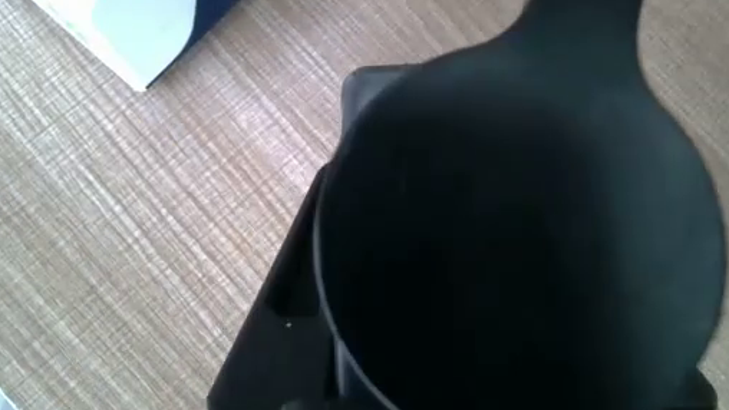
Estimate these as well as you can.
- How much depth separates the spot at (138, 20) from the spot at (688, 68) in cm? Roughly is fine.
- The front-to-back separation from the spot at (138, 20) back to the spot at (688, 68) is 3 cm.
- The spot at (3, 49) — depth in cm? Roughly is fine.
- From where the picture was taken, the spot at (3, 49) is about 18 cm away.
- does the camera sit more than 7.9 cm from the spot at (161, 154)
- Yes.
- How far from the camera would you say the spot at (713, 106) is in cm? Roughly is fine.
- The depth of the spot at (713, 106) is 18 cm.
